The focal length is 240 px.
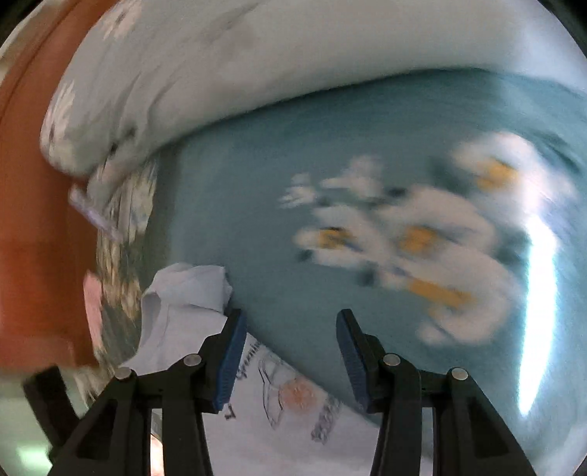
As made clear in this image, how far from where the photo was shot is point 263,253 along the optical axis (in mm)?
188

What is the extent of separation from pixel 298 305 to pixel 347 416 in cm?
8.9

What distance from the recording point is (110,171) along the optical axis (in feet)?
1.24

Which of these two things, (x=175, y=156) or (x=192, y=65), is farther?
(x=175, y=156)

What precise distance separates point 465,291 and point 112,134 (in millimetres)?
506

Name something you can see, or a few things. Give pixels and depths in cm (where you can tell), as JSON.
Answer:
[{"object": "pillow", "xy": [251, 45]}, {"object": "T-shirt", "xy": [189, 298], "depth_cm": 18.1}, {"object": "bedspread", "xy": [271, 180], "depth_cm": 19.0}]

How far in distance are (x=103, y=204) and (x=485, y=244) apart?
0.66 metres

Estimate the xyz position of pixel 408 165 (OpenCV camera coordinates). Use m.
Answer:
(0.072, -0.046, 0.134)

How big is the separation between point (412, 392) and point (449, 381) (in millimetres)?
18

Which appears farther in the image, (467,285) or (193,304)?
(193,304)

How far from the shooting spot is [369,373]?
0.07m

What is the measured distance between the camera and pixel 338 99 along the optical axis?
6.36 inches

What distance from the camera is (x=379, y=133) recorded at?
144 millimetres

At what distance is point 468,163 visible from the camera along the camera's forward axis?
0.11 m

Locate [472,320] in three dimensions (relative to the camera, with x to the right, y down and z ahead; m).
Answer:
(0.105, 0.046, 0.105)

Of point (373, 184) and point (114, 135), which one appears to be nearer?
point (373, 184)

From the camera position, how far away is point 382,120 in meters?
0.14

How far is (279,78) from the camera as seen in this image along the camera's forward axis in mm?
161
